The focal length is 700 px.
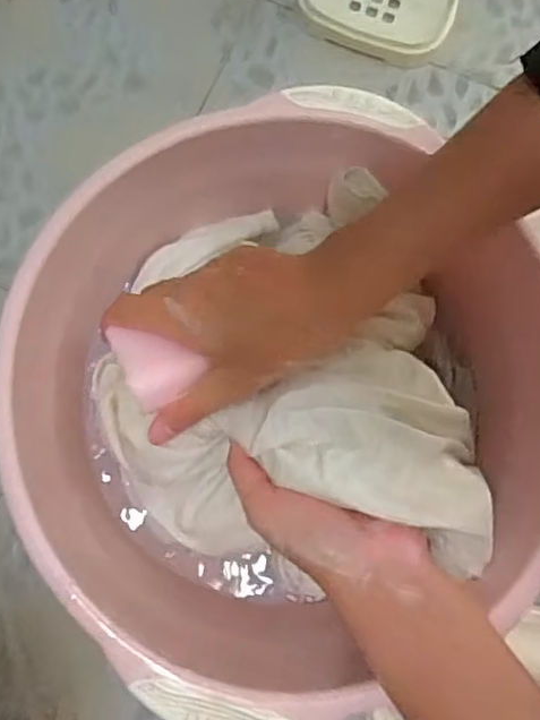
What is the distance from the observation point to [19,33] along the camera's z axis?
1.723 ft

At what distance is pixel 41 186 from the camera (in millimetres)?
510

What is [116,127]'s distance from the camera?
20.59 inches

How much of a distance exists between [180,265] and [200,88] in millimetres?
179

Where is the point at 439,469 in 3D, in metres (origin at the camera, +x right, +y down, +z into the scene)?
(0.087, 0.056, 0.379)

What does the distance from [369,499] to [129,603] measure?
13.5cm

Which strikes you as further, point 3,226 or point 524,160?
point 3,226

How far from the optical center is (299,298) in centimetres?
34.7

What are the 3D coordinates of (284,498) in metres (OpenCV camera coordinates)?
(0.007, 0.069, 0.362)

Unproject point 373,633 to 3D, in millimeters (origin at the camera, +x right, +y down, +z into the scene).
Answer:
(44, 119, 326)

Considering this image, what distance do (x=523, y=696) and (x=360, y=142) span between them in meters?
0.280

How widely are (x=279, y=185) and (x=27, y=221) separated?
7.74 inches

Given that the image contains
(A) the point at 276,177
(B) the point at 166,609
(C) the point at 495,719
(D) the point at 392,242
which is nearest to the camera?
(C) the point at 495,719

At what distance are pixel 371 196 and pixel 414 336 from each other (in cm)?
8.7

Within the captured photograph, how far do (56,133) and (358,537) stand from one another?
14.50 inches

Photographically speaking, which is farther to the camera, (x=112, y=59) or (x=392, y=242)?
(x=112, y=59)

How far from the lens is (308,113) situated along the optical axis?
1.263 feet

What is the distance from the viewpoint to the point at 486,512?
375 millimetres

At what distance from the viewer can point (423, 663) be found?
317 mm

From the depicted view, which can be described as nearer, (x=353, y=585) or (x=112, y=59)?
(x=353, y=585)

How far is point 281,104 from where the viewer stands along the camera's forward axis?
1.263ft

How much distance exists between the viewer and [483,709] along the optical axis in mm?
302

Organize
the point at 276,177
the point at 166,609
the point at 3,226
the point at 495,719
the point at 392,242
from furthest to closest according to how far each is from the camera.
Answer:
the point at 3,226, the point at 276,177, the point at 166,609, the point at 392,242, the point at 495,719
